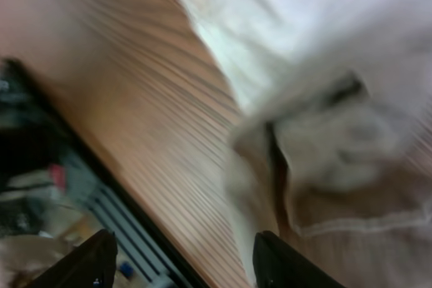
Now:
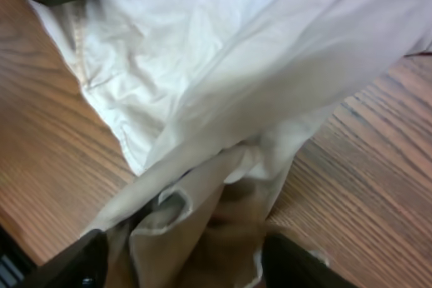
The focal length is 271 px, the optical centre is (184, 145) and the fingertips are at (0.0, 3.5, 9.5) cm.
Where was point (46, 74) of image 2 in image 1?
[155, 13]
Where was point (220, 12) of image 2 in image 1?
out of view
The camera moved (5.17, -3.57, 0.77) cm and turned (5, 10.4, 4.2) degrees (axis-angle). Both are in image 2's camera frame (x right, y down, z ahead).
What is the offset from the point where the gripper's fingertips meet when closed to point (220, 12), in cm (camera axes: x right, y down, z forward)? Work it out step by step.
Match in image 1: out of view, so can't triangulate
Depth by eye ≈ 19.9 cm
Right of the camera = (x − centre x) × depth / focal length = (220 − 184) × 19.9 / 271 = 2.6 cm
Down from the camera = (y − centre y) × depth / focal length = (12 − 145) × 19.9 / 271 = -9.8 cm
Offset = (right, down, depth) − fingertips = (2.6, -9.8, 19.9) − (0.0, 3.5, 9.5) = (2.6, -13.3, 10.4) cm
Between the fingers? no
